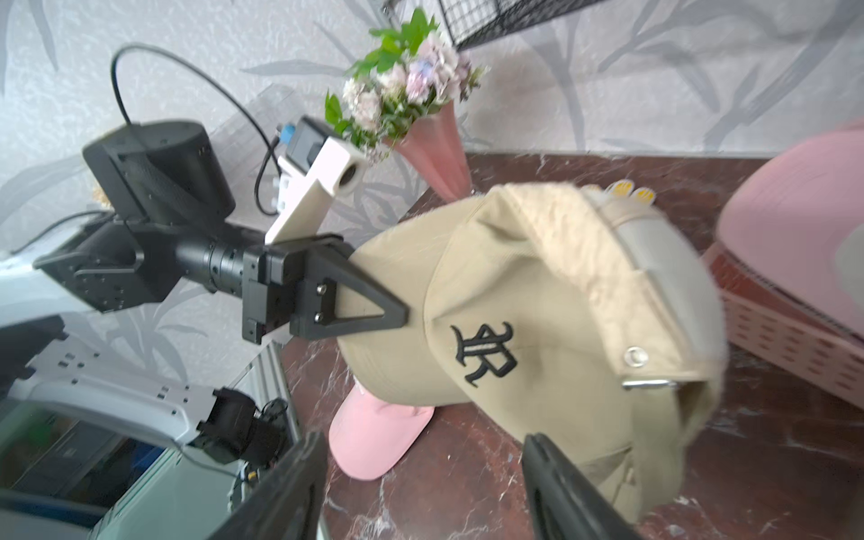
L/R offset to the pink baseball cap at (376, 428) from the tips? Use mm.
66 mm to the left.
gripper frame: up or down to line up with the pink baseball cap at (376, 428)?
Down.
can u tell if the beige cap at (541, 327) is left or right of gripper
Right.
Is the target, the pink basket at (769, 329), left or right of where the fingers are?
Right.
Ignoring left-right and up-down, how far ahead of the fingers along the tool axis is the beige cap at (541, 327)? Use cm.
~9.2 cm.
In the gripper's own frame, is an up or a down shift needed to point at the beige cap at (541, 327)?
Down.
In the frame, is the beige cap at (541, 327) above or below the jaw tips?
Above.
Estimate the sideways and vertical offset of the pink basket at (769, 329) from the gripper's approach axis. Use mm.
276 mm to the right and 58 mm down.
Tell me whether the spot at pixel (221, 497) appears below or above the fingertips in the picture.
Below.
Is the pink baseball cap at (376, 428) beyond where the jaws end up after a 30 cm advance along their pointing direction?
No.
